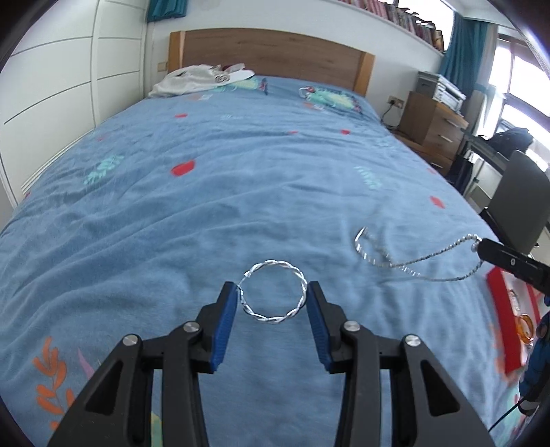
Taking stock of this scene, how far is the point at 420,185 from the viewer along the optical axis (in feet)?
1.439

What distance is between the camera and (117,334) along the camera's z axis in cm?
12.5

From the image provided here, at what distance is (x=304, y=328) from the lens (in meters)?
0.165

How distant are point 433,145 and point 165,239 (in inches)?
76.07

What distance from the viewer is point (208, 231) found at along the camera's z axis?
21.9cm

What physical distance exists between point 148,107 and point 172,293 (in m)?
0.889

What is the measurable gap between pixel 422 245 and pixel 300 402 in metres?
0.267

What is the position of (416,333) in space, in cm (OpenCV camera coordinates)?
(14.7, 10.4, 16.0)

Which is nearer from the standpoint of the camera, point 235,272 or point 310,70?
point 235,272

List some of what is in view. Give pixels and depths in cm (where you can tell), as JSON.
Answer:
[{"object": "wooden headboard", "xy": [275, 51], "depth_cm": 110.7}, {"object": "red box", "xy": [505, 309]}, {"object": "white garment", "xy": [199, 79], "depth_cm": 90.9}, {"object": "blue bedspread", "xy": [240, 179], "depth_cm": 29.5}, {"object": "twisted silver bangle", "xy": [274, 295]}]

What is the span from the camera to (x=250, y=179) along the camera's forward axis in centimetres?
29.8

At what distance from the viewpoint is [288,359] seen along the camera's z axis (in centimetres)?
14.4

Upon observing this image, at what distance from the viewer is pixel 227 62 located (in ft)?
3.760

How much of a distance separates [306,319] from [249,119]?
1.837ft

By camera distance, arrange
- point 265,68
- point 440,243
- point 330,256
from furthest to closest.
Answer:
point 265,68
point 440,243
point 330,256

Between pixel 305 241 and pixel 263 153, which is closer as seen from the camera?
pixel 305 241

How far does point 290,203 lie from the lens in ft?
0.894

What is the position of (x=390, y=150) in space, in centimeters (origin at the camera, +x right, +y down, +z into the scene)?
(40.5, -27.7, 60.6)
